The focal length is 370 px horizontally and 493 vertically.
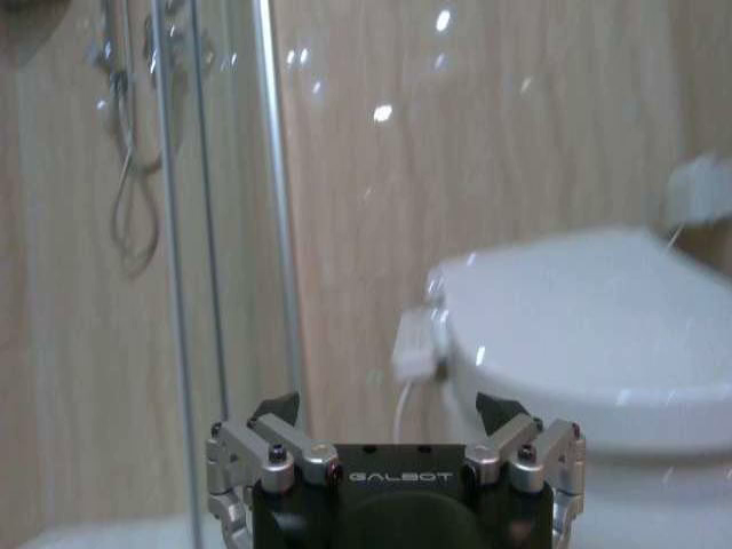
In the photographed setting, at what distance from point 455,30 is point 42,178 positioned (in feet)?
3.802

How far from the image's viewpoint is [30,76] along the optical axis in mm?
1055

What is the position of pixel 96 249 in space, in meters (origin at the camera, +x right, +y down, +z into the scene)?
(-0.743, -0.063, 1.012)

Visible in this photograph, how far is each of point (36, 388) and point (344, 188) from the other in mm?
934

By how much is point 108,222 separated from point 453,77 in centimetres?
95.6

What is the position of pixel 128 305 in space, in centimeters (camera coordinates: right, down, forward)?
(-64.5, 5.1, 99.7)

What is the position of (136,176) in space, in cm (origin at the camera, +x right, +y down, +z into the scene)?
(-62.7, -21.0, 100.3)

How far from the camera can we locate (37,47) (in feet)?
3.456

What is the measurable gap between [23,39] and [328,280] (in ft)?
3.329

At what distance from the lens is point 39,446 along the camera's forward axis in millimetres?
1010

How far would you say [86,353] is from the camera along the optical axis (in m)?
1.003

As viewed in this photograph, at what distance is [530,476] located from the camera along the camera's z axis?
124 millimetres

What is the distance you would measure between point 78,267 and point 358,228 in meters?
0.776

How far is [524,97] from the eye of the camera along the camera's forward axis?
2.928 feet

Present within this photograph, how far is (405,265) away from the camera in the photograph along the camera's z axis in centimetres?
92.8

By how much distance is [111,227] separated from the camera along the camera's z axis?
101.0 cm

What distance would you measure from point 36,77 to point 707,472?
5.005ft

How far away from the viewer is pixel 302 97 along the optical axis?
0.962 metres
